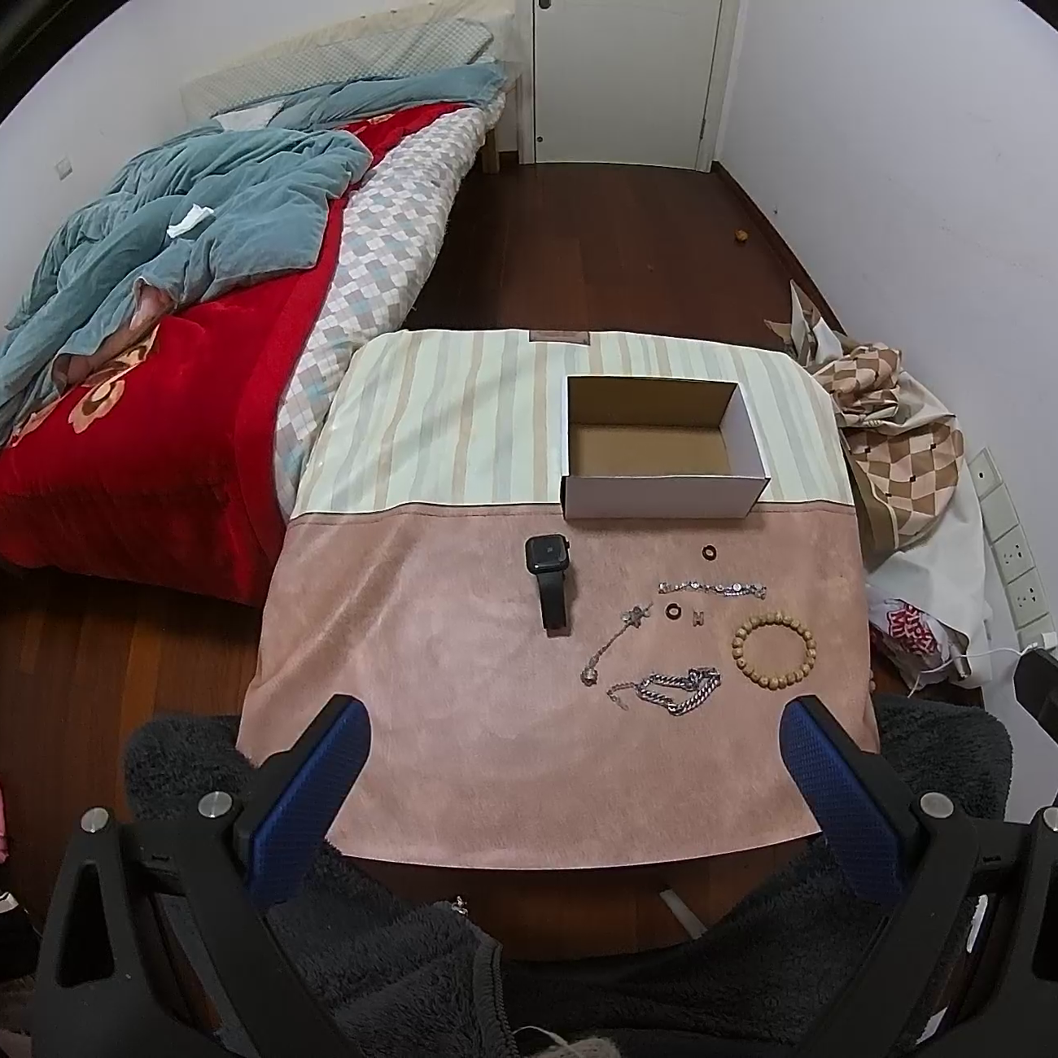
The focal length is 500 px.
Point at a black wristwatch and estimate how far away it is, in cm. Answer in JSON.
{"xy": [548, 553], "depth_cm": 39.5}
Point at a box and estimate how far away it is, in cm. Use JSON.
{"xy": [651, 446], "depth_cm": 50.1}
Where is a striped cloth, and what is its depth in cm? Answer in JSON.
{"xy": [439, 417], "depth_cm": 50.8}
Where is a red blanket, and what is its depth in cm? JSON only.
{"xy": [145, 479], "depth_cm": 45.3}
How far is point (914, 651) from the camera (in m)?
0.707
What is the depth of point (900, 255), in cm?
85.6
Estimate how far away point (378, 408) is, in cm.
51.3
